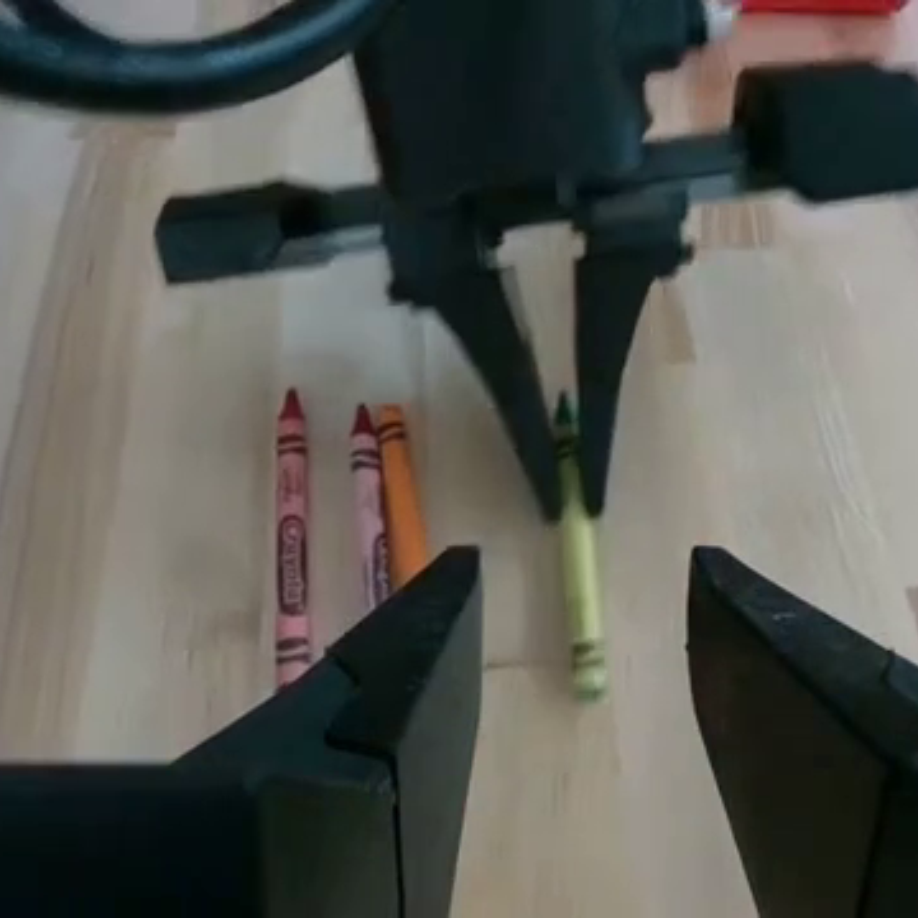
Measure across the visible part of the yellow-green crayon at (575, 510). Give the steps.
Real span ≈ 8.4 cm
Edges: (566, 396), (592, 701)
Apparent span = √((592 - 566)² + (701 - 396)²) = 306 px
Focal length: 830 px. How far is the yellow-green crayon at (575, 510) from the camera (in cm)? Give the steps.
Depth = focal length × real span / apparent span = 830 × 8.4 / 306 = 22.8 cm
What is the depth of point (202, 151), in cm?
30.4
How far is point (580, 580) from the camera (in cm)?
22.2
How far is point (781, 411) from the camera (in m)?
0.258
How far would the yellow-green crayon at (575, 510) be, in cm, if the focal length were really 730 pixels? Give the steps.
Depth = focal length × real span / apparent span = 730 × 8.4 / 306 = 20.0 cm
